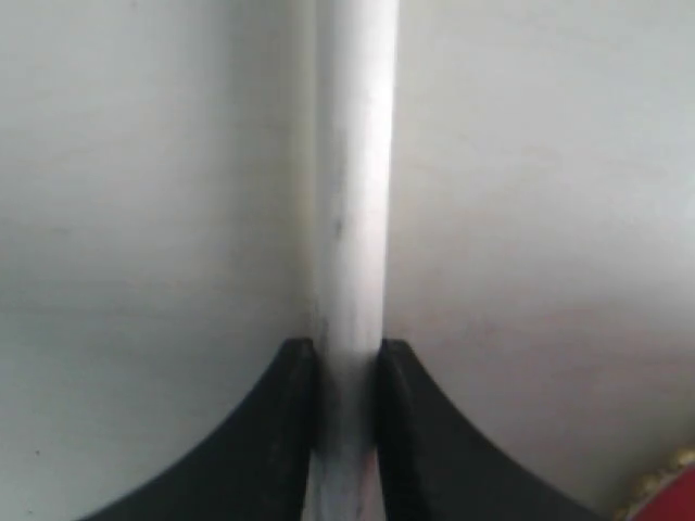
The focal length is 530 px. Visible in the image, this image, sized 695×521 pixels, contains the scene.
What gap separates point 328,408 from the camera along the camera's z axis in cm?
10.6

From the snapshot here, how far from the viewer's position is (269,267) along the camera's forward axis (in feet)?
0.42

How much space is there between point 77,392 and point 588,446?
0.430ft

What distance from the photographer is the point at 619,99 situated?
11.8cm

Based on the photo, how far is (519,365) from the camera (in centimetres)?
13.5

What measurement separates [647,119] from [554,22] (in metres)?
0.03

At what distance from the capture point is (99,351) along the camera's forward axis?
0.437 feet

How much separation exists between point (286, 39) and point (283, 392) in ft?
0.23

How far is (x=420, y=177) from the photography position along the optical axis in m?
0.12

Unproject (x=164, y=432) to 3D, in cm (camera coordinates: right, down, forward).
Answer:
(-4.7, 5.1, 14.0)

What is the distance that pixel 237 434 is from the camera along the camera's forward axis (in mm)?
78

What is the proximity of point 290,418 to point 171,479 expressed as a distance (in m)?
0.02

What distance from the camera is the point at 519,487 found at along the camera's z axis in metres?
0.07

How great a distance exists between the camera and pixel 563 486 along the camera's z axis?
5.62 inches

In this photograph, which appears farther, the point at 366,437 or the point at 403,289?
the point at 403,289

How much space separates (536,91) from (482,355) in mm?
64

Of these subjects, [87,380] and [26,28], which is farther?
[87,380]

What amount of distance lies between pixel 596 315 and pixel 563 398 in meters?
0.02

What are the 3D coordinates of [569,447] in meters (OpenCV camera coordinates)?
(0.058, 0.055, 0.140)

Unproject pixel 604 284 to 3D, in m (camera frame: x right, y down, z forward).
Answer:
(0.061, 0.011, 0.128)

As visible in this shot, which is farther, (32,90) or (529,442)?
(529,442)
